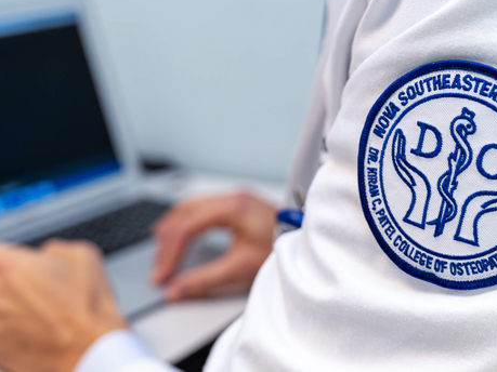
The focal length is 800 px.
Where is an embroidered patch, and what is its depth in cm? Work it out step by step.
Pixel: (462, 175)
Opposite edges: (428, 65), (495, 283)
Apparent size = sqrt((495 - 428)**2 + (283 - 65)**2) = 228 px
Real size ~ 10.4 cm
Depth = focal length * real size / apparent size = 800 * 10.4 / 228 = 36.5 cm
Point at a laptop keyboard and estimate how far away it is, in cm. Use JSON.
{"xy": [106, 228], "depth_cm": 71.5}
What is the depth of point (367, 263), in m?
0.388
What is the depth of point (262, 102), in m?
0.812
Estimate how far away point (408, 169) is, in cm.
37.6
